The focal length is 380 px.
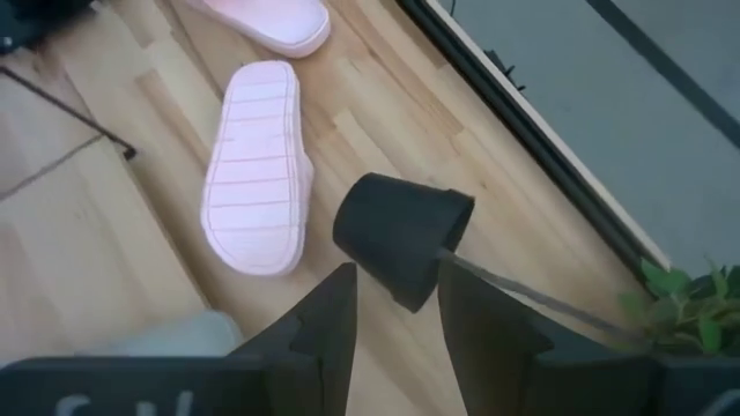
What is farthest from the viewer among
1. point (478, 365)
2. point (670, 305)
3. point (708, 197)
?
point (708, 197)

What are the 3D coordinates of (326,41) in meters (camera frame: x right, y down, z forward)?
(-0.049, -0.210, 0.462)

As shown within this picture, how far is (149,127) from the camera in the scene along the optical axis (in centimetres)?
45.0

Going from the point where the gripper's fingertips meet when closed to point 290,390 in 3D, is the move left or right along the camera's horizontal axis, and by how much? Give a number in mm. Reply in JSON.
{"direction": "left", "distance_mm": 19}

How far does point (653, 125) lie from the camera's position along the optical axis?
1.32m

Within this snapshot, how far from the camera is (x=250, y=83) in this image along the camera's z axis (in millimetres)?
414

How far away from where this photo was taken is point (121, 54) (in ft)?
1.54

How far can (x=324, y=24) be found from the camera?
17.21 inches

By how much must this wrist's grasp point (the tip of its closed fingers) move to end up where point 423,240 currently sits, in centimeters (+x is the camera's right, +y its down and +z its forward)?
(3.5, 0.5, 19.1)

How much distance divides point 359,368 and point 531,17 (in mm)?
1505

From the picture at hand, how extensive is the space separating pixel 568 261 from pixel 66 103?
0.62m

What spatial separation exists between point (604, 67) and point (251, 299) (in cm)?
151.9

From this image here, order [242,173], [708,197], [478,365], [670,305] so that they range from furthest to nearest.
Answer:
[708,197] > [242,173] > [670,305] > [478,365]

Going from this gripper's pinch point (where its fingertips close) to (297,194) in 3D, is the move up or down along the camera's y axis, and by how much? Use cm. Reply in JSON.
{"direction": "up", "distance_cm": 3.4}

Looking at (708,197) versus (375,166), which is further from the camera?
(708,197)

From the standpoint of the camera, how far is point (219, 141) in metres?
0.39

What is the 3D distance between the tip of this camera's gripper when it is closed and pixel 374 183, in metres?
0.23

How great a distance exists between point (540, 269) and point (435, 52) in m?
0.28

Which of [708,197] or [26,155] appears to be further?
[708,197]

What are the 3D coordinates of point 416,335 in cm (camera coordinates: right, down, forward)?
(5.2, 13.0, 39.3)

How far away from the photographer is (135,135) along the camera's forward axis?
44.8 centimetres

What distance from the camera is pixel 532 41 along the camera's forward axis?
1.40 meters

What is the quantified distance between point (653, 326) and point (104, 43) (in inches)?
26.37

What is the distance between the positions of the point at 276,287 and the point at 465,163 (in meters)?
0.25

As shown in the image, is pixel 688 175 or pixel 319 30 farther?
pixel 688 175

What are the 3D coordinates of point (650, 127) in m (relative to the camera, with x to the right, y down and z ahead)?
(1.006, -0.297, 1.320)

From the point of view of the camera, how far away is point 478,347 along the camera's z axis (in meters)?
0.08
